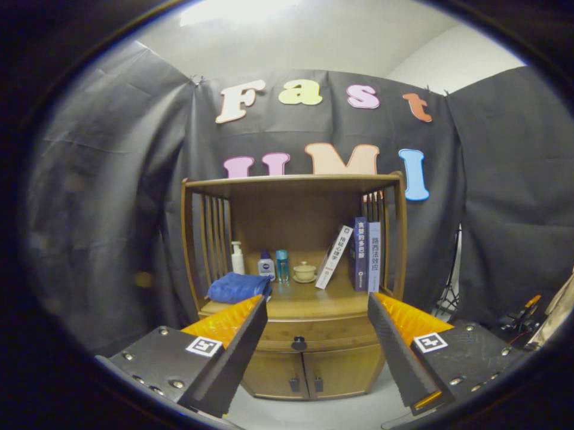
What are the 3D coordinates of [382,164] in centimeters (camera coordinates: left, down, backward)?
(-45.1, -28.7, -83.3)

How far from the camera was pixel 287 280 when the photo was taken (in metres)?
0.697

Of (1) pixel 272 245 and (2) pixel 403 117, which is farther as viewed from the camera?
(2) pixel 403 117

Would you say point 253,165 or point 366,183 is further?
point 253,165

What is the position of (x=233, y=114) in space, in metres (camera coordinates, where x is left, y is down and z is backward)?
(0.311, -0.614, -0.902)

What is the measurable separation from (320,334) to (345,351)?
10.9 cm

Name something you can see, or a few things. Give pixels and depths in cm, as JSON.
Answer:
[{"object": "white pump bottle", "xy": [237, 258], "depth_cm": 68.3}, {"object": "dark round knob", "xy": [299, 343], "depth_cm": 39.1}, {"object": "saucer", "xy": [304, 280], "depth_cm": 65.5}, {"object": "countertop", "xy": [314, 301], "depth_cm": 50.7}, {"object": "folded blue towel", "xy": [237, 288], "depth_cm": 50.6}]

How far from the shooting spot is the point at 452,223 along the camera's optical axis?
810 millimetres

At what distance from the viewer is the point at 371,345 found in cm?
38.8

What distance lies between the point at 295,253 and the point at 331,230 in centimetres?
18.2

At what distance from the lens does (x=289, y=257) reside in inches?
30.30

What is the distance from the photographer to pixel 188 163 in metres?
0.847

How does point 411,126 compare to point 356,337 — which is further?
point 411,126

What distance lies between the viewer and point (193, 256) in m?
0.460

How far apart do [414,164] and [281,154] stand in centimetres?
67.0

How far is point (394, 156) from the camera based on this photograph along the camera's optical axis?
83.7cm

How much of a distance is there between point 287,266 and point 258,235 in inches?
7.43

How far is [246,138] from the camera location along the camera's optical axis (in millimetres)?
878
